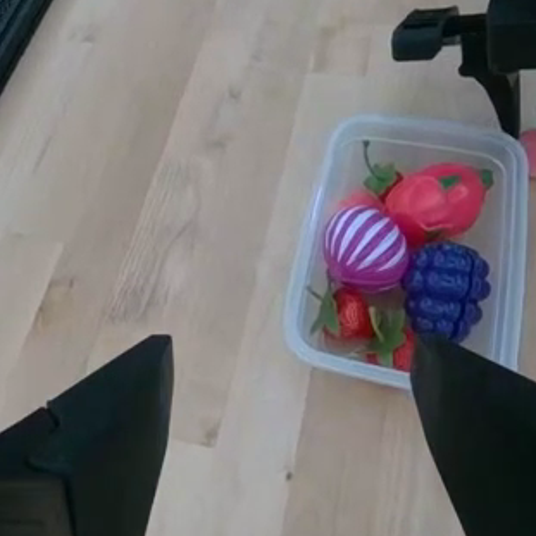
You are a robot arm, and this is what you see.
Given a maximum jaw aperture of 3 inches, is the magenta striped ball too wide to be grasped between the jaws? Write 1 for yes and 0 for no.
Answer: 0
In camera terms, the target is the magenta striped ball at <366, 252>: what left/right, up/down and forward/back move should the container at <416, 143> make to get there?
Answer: 1.7 inches to the left / 2.8 inches down / 1.7 inches back
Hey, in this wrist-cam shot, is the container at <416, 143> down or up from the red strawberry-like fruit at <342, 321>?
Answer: up
